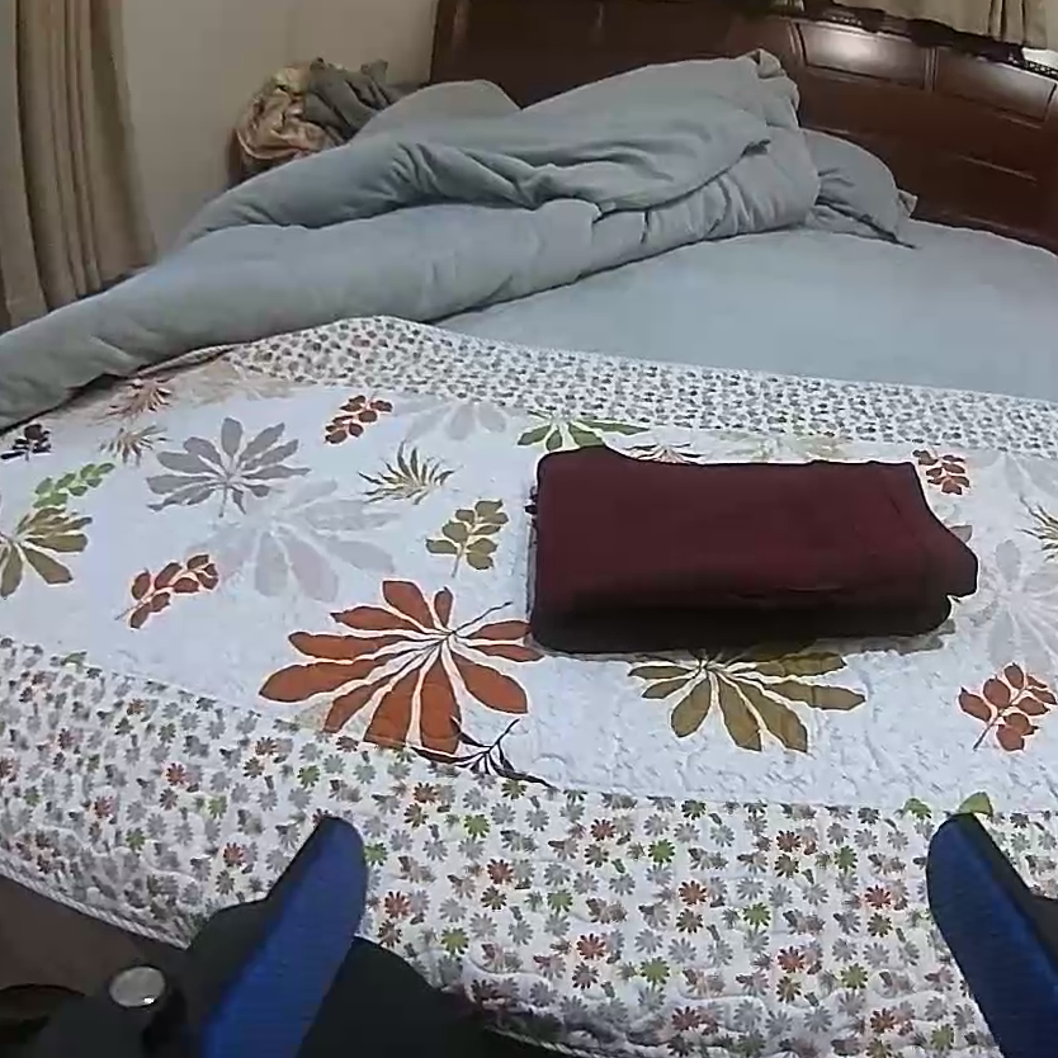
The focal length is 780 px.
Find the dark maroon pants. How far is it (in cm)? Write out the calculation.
Location: (742, 560)
Edge pixels: (532, 550), (971, 550)
Apparent size = 971 − 532 = 439 px
True size ≈ 32.2 cm
Depth = focal length × true size ÷ apparent size = 780 × 32.2 ÷ 439 = 57.2 cm
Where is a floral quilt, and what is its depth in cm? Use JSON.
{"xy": [520, 835], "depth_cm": 40.9}
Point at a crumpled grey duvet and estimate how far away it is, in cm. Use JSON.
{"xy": [457, 216], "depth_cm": 109.8}
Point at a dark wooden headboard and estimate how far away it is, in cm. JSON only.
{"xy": [952, 100], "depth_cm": 166.1}
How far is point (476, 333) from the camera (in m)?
0.98
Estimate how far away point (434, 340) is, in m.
0.92
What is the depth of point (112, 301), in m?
0.71
